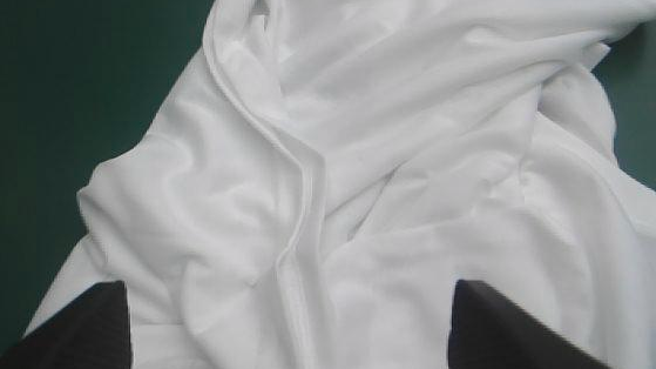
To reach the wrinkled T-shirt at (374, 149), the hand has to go right.
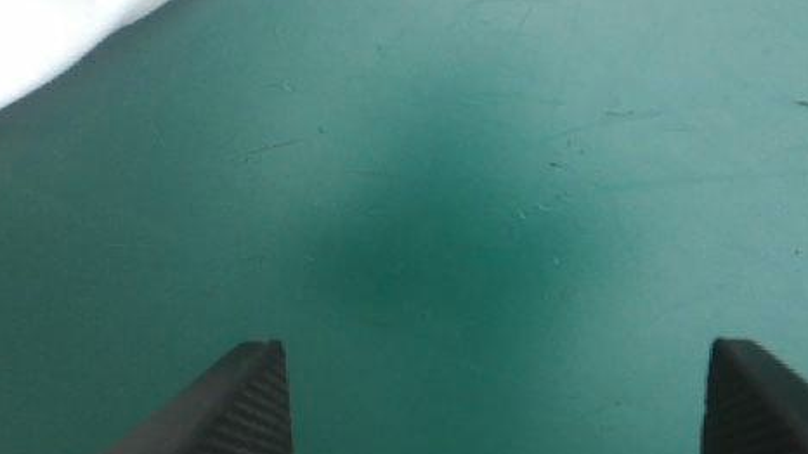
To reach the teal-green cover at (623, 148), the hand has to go right.
